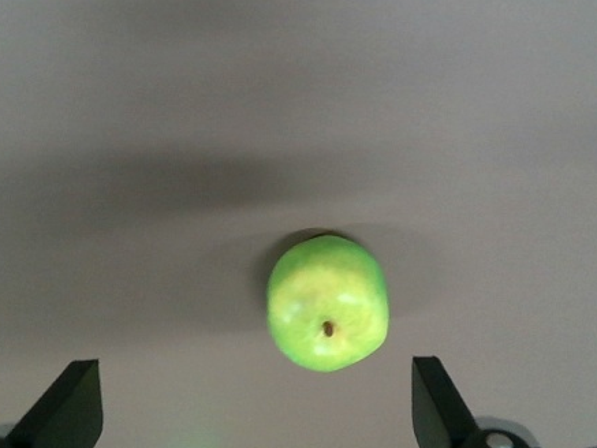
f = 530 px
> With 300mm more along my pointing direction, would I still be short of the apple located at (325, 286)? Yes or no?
No
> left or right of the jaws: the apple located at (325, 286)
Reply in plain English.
With respect to the fingers, the apple located at (325, 286) is located on the right.
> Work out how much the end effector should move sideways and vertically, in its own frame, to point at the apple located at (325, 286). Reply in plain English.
Aligning the claw with the apple located at (325, 286) in gripper coordinates takes 33mm right and 25mm down.
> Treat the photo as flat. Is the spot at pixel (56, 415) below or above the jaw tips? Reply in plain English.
The spot at pixel (56, 415) appears below the jaw tips in the photo.
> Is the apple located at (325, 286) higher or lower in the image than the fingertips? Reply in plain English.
In the image, the apple located at (325, 286) appears higher than the fingertips.
